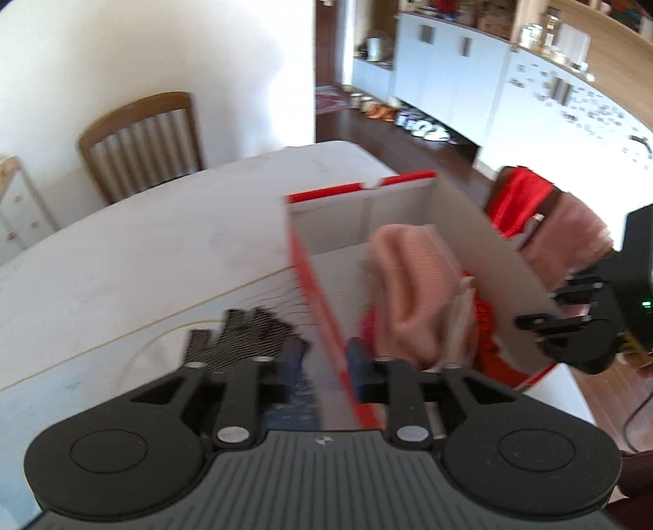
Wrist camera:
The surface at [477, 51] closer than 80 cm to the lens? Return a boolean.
false
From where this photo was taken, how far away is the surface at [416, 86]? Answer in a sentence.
The depth is 200.8 cm.
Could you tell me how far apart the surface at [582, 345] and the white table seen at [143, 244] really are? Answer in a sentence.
It comes to 56.3 cm.
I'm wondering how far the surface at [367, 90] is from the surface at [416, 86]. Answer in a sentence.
That's roughly 66.3 cm.
